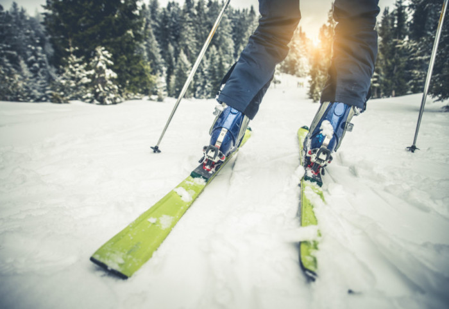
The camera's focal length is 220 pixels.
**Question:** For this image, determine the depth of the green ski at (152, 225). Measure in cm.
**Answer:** 88.5 centimeters

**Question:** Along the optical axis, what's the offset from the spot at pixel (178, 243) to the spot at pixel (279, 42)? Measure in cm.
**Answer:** 44.9 centimeters

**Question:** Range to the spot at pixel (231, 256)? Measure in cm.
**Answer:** 78.5 centimeters

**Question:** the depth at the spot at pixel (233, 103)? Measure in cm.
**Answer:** 122.5 centimeters

